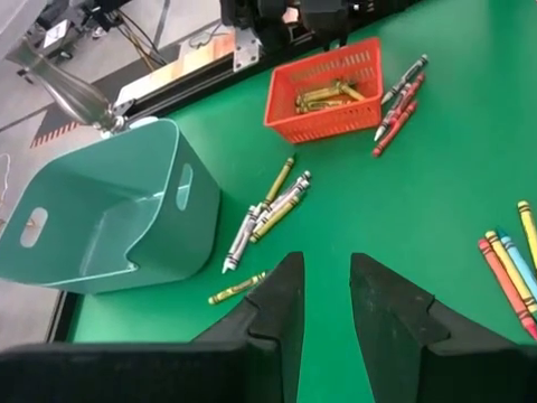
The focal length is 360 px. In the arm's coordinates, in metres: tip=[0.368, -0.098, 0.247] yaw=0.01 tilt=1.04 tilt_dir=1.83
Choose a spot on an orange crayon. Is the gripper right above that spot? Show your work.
Orange crayon: pixel (491, 259)
Spot straight below the gripper: (425, 395)
Error right in the picture ≈ 0.079 m
Error up in the picture ≈ 0.102 m
Picture right, in the arm's axes = (cos(yaw), sin(yaw)) = (cos(0.01), sin(0.01)) = (1.000, 0.010)
Picture up, in the arm's axes = (-sin(yaw), cos(yaw)) = (-0.010, 1.000)
Move = error right × picture right + error up × picture up = 0.079 × (1.000, 0.010) + 0.102 × (-0.010, 1.000) = (0.078, 0.103) m
Target = tip + move = (0.368, -0.098) + (0.078, 0.103) = (0.446, 0.005) m
Distance to move = √(0.078² + 0.103²) = 0.129 m
Lined up (within 0.02 m)? 0.129 ≥ 0.02, so no
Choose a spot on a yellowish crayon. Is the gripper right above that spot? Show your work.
Yellowish crayon: pixel (524, 207)
Spot straight below the gripper: (425, 395)
Error right in the picture ≈ 0.119 m
Error up in the picture ≈ 0.144 m
Picture right, in the arm's axes = (cos(yaw), sin(yaw)) = (cos(0.01), sin(0.01)) = (1.000, 0.010)
Picture up, in the arm's axes = (-sin(yaw), cos(yaw)) = (-0.010, 1.000)
Move = error right × picture right + error up × picture up = 0.119 × (1.000, 0.010) + 0.144 × (-0.010, 1.000) = (0.118, 0.145) m
Target = tip + move = (0.368, -0.098) + (0.118, 0.145) = (0.486, 0.047) m
Distance to move = √(0.118² + 0.145²) = 0.187 m
Lined up (within 0.02 m)? 0.187 ≥ 0.02, so no
